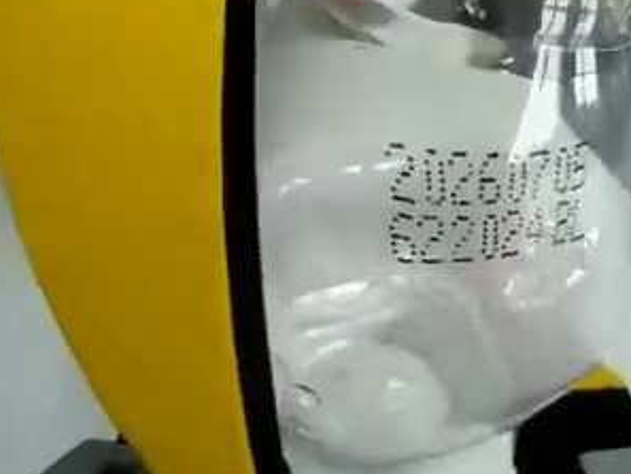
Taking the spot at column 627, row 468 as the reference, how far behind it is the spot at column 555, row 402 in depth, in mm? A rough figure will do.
26
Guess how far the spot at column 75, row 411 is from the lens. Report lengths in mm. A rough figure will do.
183
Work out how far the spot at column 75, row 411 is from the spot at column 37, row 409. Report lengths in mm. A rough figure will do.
24
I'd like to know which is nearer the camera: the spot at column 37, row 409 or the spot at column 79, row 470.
spot at column 79, row 470
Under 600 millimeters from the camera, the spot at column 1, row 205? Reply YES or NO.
YES
